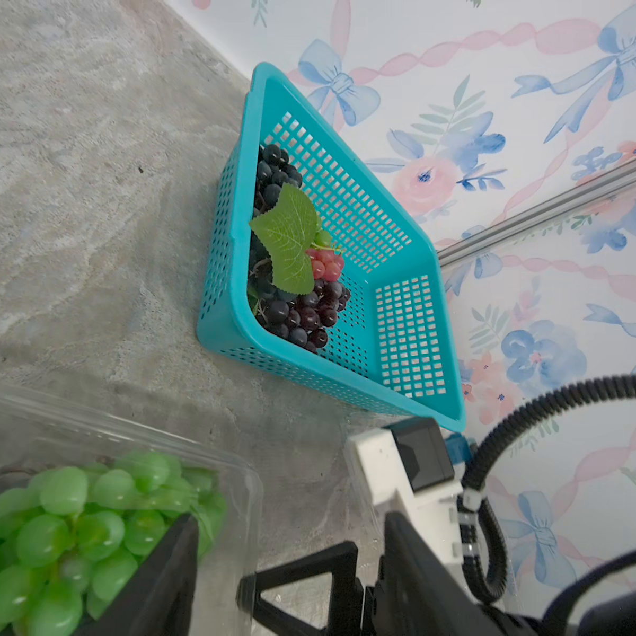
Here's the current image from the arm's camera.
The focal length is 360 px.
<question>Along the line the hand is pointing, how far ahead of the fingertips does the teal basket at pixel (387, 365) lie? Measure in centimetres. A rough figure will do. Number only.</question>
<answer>35</answer>
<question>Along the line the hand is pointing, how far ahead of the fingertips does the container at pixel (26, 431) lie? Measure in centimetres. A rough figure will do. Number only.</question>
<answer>10</answer>
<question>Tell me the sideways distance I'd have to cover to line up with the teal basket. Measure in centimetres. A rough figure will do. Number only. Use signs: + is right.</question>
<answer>13</answer>
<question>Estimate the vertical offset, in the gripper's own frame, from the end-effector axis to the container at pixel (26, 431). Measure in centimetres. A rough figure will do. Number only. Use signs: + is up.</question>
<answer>-6</answer>
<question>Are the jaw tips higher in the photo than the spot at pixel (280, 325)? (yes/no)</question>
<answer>no</answer>
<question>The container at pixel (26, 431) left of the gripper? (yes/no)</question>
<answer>yes</answer>
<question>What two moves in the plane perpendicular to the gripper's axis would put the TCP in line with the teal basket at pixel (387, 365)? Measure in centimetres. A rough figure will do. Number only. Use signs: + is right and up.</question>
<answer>(13, -18)</answer>
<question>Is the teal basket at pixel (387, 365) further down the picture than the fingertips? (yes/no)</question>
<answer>no</answer>
